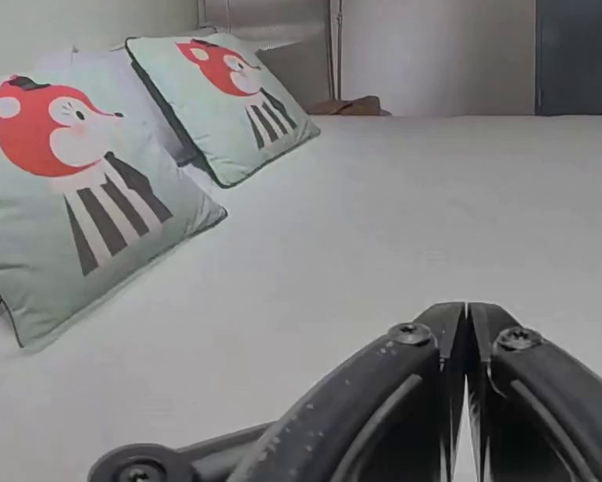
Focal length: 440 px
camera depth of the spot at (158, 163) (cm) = 72.7
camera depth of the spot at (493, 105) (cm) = 257.3
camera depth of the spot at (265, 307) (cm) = 55.8
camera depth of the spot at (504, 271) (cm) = 52.1
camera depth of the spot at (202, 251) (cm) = 70.3
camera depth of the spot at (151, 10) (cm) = 123.5
